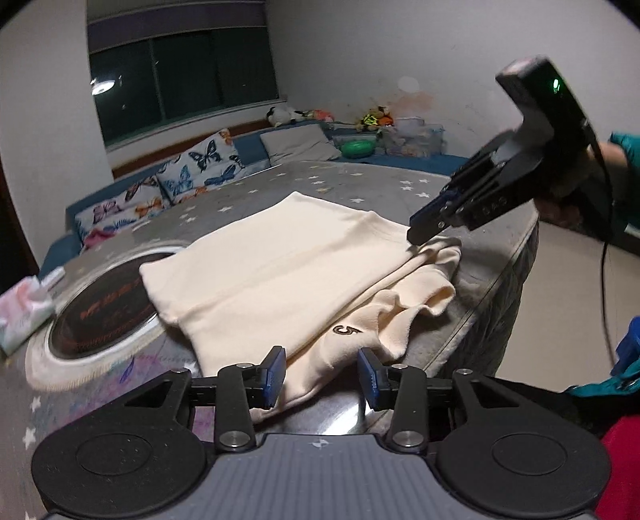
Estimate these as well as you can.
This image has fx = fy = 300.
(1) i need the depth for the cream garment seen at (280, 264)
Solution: 289 mm.
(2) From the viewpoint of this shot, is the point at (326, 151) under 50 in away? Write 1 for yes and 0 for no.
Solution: 0
